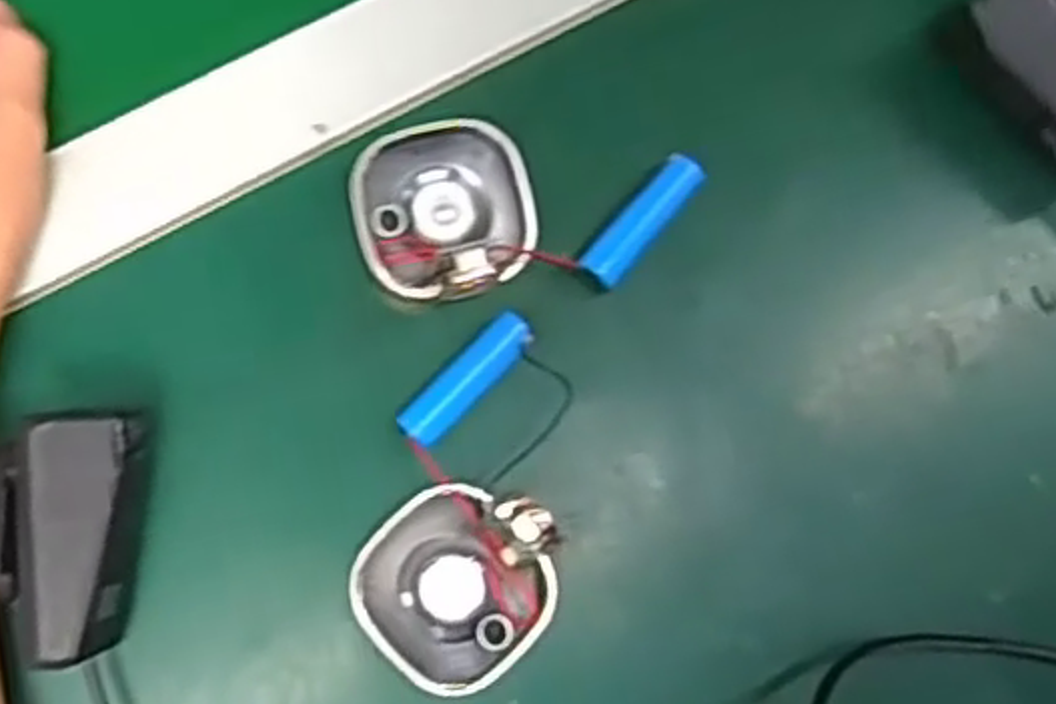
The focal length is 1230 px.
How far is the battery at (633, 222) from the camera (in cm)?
39.2
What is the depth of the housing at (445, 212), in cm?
39.0
